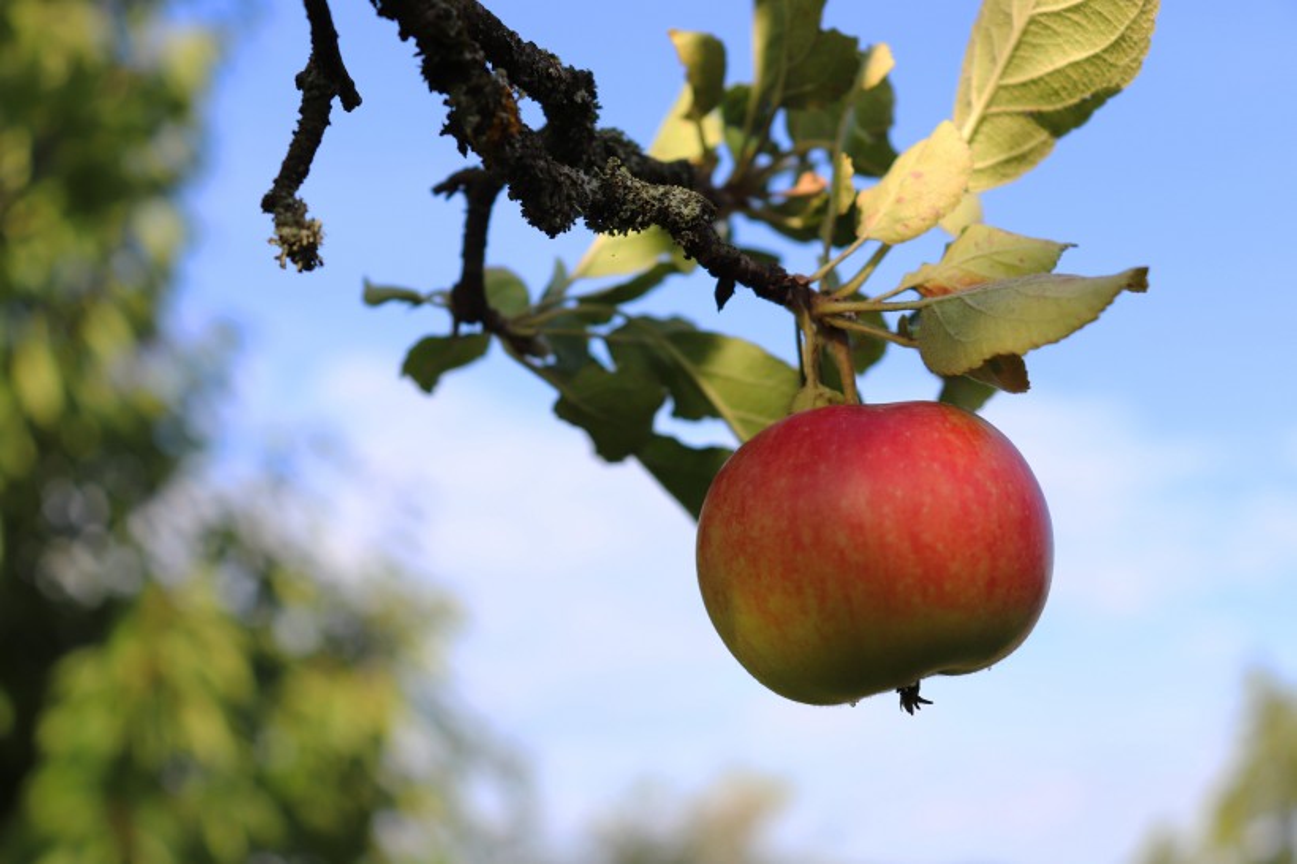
### How wide do my fingers need to spread to hold the apple at (872, 551)? Answer in cm. Reply in plain English.
The span of the apple at (872, 551) from edge to edge is 7.1 centimeters.

### Could you work out the distance between the green leaf at (1014, 317) and the apple at (872, 551)? Answer in cm. Reply in plain English.
From the green leaf at (1014, 317) to the apple at (872, 551) it is 5.3 centimeters.

### What's the real length of the leaf stem at (869, 329), longest dimension? Answer in cm. Reply in plain English.
Taking its longest dimension, the leaf stem at (869, 329) measures about 2.1 centimeters.

### Depth of the leaf stem at (869, 329) from the viewer? Answer in cm. Reply in plain English.
The leaf stem at (869, 329) sits 40.7 centimeters from the camera.

